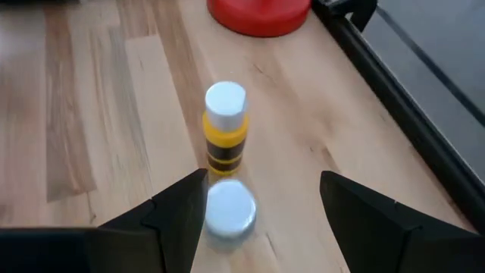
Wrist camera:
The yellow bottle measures 1.2 inches across.
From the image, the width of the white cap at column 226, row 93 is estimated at 1.0 inches.
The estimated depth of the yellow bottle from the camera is 6.0 inches.
